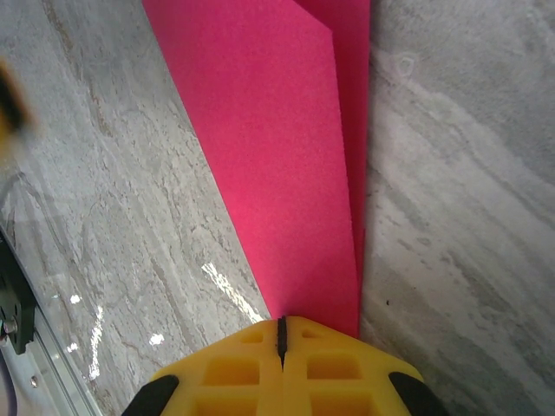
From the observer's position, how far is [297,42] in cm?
7.2

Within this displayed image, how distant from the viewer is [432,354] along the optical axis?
0.07 m

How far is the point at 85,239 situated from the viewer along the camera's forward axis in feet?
0.60

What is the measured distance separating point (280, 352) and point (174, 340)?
0.08 metres

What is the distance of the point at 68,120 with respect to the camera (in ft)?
0.58

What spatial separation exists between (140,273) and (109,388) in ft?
0.30

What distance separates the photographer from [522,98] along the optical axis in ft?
0.18

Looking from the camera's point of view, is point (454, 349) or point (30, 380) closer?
point (454, 349)

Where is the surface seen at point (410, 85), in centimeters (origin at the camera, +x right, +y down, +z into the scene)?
(2.6, -2.5, 6.7)

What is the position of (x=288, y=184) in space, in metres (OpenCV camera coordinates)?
(0.002, -0.006, 0.083)

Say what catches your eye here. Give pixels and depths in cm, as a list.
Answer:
- paper plane (277,139): 8.2 cm

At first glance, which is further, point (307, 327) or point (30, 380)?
point (30, 380)

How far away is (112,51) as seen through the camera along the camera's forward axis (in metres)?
0.14

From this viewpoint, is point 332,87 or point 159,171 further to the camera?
point 159,171

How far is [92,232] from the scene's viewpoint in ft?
0.58

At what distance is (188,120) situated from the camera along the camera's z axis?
11.3 centimetres

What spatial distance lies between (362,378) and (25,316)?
0.31 m

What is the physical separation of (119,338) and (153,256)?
65 millimetres
